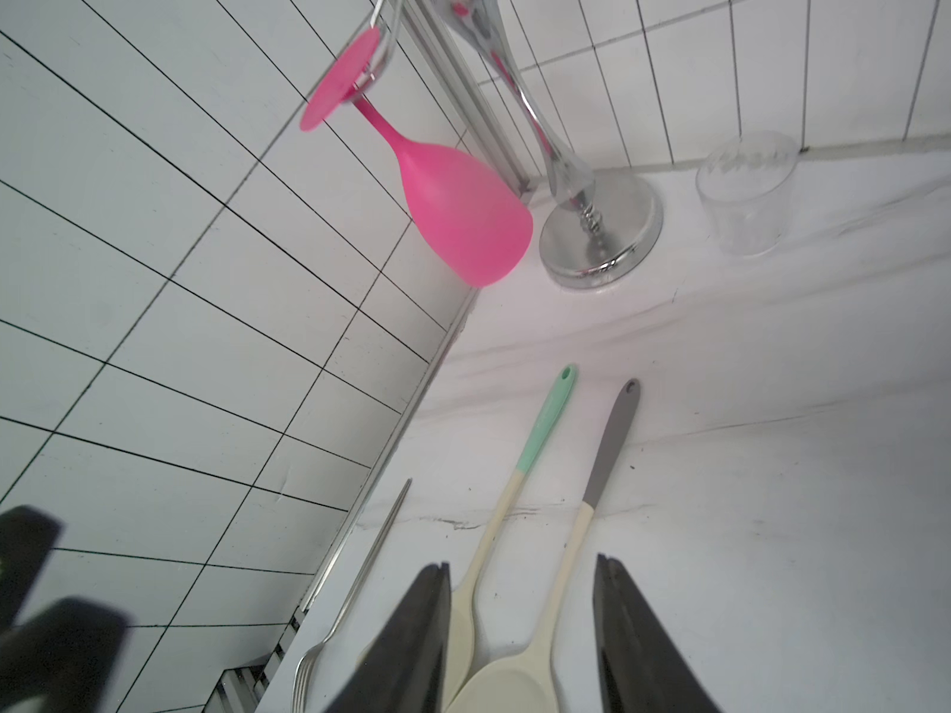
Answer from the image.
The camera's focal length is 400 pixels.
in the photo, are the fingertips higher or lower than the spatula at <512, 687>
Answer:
In the photo, the fingertips appear higher than the spatula at <512, 687>.
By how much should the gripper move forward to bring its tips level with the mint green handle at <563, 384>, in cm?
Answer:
About 29.4 centimetres.
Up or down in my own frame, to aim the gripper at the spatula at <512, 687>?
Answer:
In gripper coordinates, pointing straight at the spatula at <512, 687> requires the gripper to move down.
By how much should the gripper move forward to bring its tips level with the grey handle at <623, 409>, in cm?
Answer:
About 24.7 centimetres.
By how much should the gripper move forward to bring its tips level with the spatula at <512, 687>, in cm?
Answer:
About 10.7 centimetres.
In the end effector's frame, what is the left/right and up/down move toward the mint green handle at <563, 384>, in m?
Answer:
It's 0.044 metres right and 0.120 metres down in the gripper's frame.
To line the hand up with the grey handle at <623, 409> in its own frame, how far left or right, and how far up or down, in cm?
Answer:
The sideways and vertical offset from the gripper's axis to the grey handle at <623, 409> is 9.5 centimetres right and 11.7 centimetres down.
